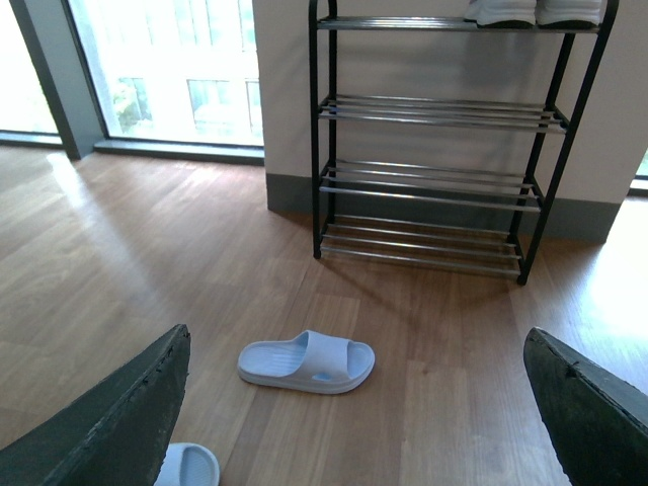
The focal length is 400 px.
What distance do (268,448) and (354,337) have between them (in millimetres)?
274

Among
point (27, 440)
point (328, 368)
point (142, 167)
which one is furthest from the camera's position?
point (142, 167)

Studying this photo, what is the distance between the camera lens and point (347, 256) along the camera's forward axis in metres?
1.03

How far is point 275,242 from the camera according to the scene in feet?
3.57

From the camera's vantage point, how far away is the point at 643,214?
1.25 m

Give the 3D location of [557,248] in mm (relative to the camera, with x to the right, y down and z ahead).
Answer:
(625, 2, 1072)

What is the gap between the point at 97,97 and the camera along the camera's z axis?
64.52 inches

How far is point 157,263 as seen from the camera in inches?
39.50

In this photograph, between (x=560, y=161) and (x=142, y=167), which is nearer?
(x=560, y=161)

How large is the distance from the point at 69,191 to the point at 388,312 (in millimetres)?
1149

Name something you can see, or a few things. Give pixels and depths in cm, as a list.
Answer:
- shoe rack (434, 109): 95.8 cm

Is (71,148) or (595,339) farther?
(71,148)

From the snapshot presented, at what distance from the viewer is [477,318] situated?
839 mm

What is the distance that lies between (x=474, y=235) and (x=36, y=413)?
1.06 metres

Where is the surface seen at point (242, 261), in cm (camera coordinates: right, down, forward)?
(-20.5, 3.5, 101.3)

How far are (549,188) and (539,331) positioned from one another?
2.622 ft

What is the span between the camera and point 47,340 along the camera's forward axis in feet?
2.60

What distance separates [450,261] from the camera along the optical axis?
100.9cm
